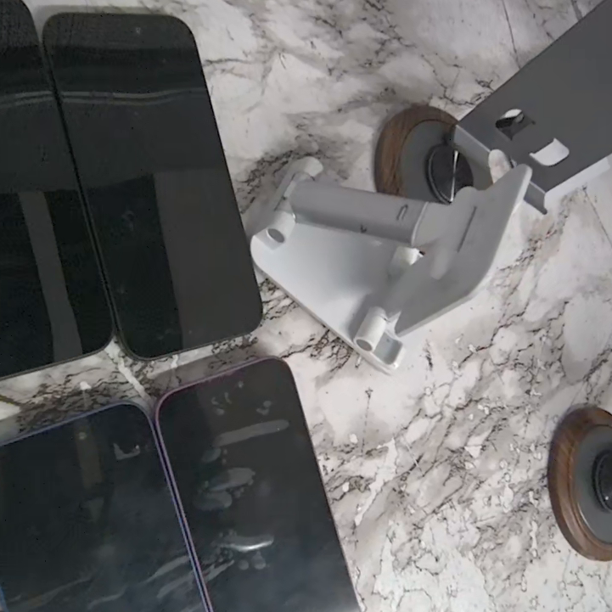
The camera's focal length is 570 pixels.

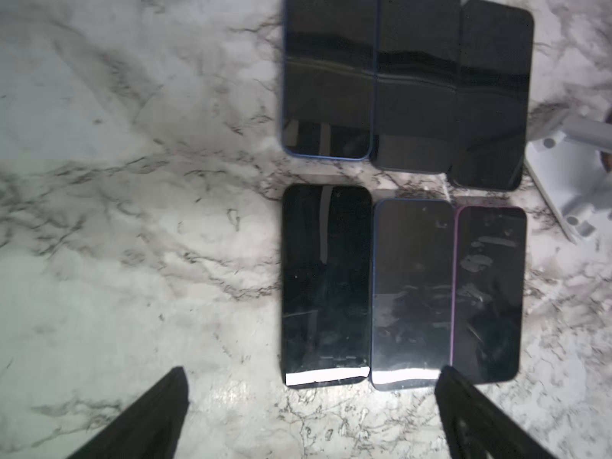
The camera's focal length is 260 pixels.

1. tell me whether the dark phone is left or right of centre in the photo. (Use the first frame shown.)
left
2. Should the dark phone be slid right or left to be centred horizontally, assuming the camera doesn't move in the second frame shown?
left
